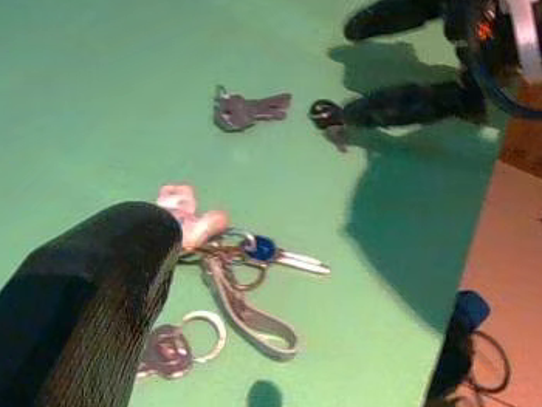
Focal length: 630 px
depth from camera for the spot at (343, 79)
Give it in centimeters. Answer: 40.8 centimeters
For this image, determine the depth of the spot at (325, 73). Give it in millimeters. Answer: 409 millimeters
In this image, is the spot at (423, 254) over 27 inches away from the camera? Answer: no
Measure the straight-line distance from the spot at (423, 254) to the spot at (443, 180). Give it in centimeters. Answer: 5.6 centimeters
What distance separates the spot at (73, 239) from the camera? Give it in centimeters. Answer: 8.4 centimeters
